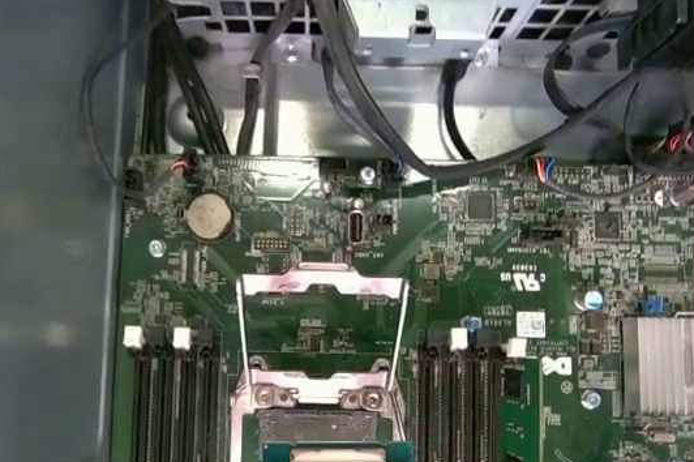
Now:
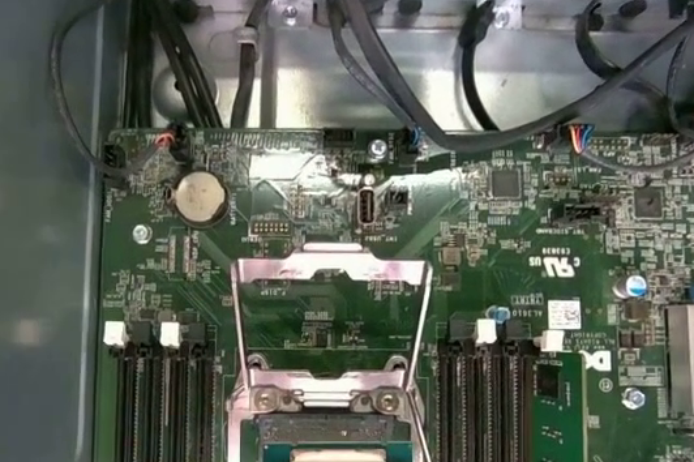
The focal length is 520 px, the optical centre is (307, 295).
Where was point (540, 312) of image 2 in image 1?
[509, 322]
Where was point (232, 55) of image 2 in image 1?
[239, 88]
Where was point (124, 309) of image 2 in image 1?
[140, 315]
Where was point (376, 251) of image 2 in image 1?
[362, 268]
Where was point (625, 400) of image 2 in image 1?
[583, 400]
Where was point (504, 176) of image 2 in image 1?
[479, 201]
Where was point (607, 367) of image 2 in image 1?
[568, 371]
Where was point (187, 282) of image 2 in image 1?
[196, 292]
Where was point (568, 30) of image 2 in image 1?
[540, 69]
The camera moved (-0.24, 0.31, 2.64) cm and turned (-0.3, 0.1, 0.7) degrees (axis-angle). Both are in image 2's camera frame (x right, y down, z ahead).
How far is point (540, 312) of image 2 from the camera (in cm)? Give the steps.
Same point in image 1: (509, 322)
Lens distortion: small
Without the rotation = (509, 322) rotated by (0.3, -0.1, -0.7) degrees = (508, 317)
Shift in x = 508 - 540 = -32 px
Pixels from centre = 508 - 307 = 201 px
Depth = (focal length · move right - pixels from centre · move ahead) / shift = (520 · (-0.24) - 201 · 2.64) / (-32) = (-124.8 - 530.64) / (-32) = -655.44 / (-32) = 20.5 cm
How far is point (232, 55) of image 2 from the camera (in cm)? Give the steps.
Same point in image 1: (239, 88)
Lens distortion: small
Without the rotation = (239, 88) rotated by (0.3, -0.1, -0.7) degrees = (235, 86)
Shift in y = 86 - 55 = 31 px
Pixels from centre = 86 - 295 = -209 px
Depth = (focal length · move down - pixels from centre · move ahead) / shift = (520 · 0.31 - (-209) · 2.64) / 31 = (161.2 - (-551.76)) / 31 = 712.96 / 31 = 23.0 cm
